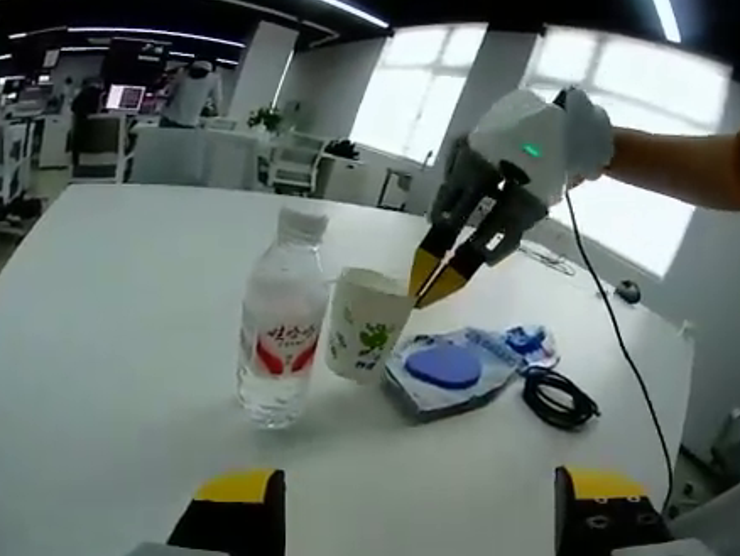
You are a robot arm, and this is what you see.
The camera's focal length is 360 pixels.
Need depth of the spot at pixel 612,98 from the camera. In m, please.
2.025 metres
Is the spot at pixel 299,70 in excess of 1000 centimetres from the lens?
no
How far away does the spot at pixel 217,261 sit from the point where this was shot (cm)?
53.1 centimetres
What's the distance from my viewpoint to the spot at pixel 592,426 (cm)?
37.6 centimetres
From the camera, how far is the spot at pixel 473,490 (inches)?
9.9 inches
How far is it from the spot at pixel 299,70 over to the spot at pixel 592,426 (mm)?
7256 millimetres
